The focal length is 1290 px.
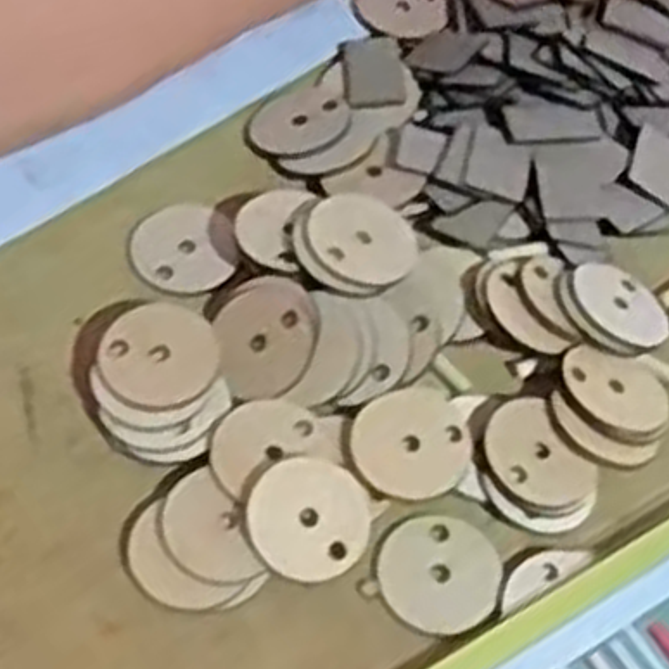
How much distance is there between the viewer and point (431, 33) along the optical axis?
467 mm

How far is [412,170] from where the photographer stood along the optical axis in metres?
0.421

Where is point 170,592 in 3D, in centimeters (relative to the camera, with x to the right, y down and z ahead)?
(-4.5, 7.0, 35.5)

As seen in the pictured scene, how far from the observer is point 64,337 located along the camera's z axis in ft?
1.308

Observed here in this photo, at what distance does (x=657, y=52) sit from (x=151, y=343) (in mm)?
217

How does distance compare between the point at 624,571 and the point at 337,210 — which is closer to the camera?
the point at 624,571

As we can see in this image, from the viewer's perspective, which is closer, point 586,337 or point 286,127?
point 586,337

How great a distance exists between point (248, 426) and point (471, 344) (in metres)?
0.075

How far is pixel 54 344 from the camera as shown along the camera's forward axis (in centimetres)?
39.7

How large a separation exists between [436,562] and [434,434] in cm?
3.7

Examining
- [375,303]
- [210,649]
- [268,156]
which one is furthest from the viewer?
[268,156]

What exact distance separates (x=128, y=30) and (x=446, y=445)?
147 mm

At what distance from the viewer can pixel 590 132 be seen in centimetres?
43.7

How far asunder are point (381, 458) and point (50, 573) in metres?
0.098

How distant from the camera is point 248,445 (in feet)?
1.220

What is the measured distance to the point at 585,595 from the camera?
1.170 ft

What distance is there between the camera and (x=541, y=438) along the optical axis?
376 millimetres

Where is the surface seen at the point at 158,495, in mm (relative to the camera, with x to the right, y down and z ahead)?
(-50, 46, 368)

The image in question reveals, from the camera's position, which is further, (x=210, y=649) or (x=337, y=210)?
(x=337, y=210)

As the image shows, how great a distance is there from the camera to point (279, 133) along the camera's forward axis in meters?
0.440

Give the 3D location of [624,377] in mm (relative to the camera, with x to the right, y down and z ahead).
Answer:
(88, 13, 389)

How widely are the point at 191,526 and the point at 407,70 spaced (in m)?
0.190

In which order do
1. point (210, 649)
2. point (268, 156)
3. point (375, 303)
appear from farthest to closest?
point (268, 156)
point (375, 303)
point (210, 649)
